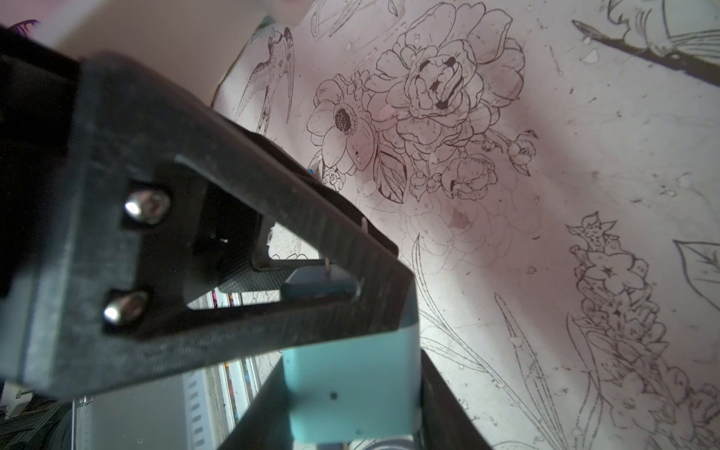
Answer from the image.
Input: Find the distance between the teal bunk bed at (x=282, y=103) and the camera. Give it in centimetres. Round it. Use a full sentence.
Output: I can't tell, because I don't see any teal bunk bed.
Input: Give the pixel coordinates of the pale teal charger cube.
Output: (x=351, y=389)
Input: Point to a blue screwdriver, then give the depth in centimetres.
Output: No blue screwdriver in view, so I can't say.
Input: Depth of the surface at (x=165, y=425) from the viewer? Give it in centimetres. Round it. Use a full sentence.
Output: The surface at (x=165, y=425) lies at roughly 32cm from the camera.
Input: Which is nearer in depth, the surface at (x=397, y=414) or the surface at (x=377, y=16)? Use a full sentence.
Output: Out of the surface at (x=397, y=414) and the surface at (x=377, y=16), closest to the camera is the surface at (x=397, y=414).
